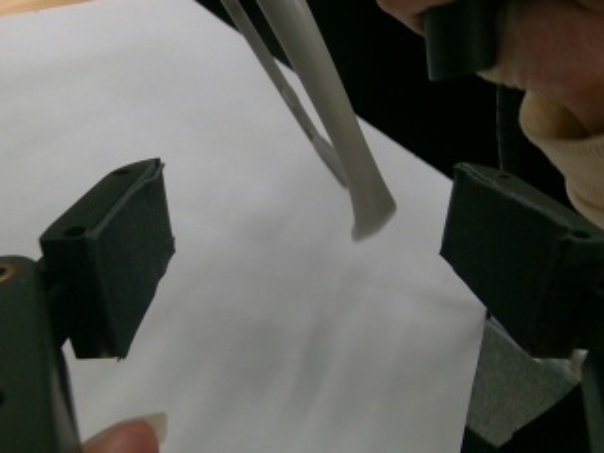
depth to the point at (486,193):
9.9 cm
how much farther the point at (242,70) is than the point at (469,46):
32.4 cm
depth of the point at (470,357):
33.5 cm
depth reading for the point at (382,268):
35.9 cm
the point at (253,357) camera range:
25.6 cm
